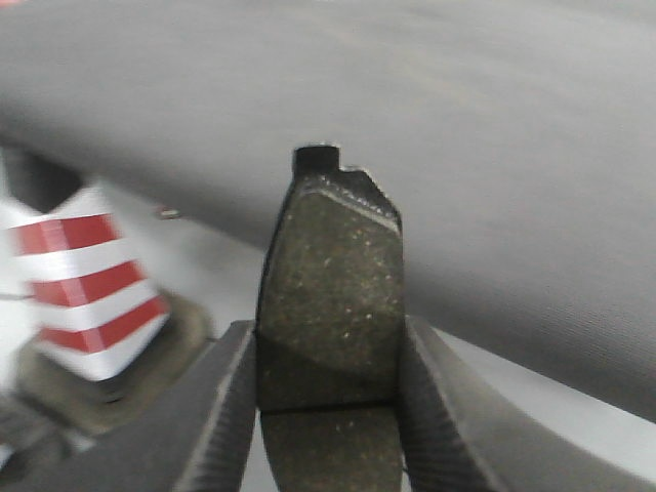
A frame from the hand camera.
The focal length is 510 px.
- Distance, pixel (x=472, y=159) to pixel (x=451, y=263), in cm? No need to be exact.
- 15 cm.
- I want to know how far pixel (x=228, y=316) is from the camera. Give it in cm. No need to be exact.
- 115 cm.
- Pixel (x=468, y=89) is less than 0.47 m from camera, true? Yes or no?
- No.
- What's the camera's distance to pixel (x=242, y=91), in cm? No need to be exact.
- 63 cm.
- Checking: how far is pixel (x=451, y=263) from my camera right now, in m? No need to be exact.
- 0.45 m.
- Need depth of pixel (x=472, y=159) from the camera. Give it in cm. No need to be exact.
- 55 cm.
